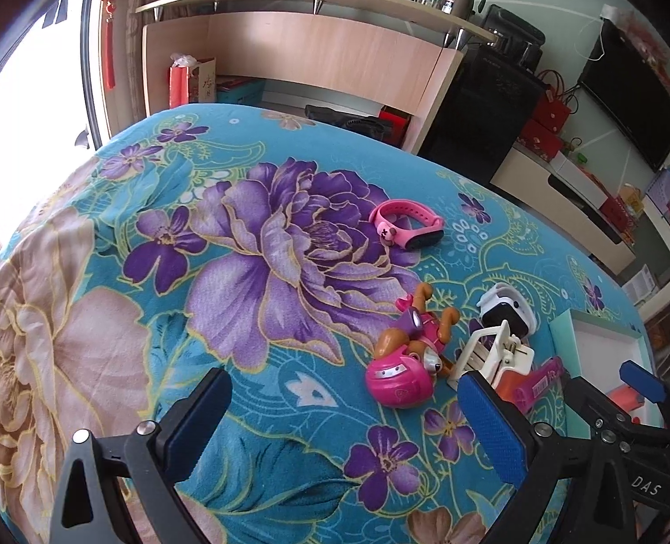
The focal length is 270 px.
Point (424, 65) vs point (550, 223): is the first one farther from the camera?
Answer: No.
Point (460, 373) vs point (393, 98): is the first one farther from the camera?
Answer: No.
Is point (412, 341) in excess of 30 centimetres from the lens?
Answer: No.
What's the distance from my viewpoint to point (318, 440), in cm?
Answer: ~12.1 centimetres.
